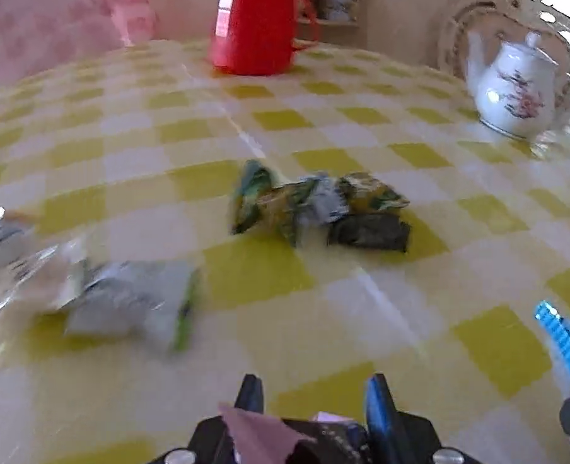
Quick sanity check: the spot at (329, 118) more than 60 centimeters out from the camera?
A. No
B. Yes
A.
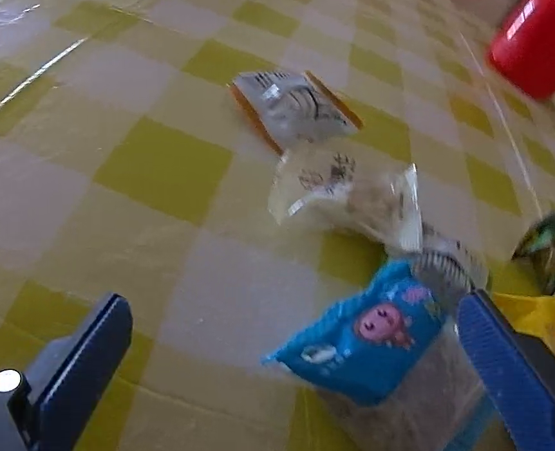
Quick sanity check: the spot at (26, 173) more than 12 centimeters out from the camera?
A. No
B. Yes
B.
